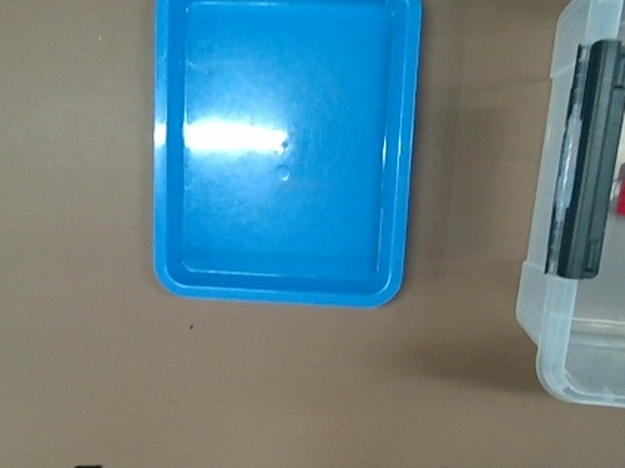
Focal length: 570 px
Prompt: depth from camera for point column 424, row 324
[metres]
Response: 0.629m

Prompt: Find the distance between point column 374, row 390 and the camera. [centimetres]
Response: 63.8cm

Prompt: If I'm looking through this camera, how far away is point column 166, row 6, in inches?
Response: 23.2in

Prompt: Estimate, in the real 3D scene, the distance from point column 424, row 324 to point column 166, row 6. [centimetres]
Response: 42.5cm

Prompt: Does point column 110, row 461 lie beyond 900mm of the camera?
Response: nope

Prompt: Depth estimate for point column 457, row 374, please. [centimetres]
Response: 63.2cm

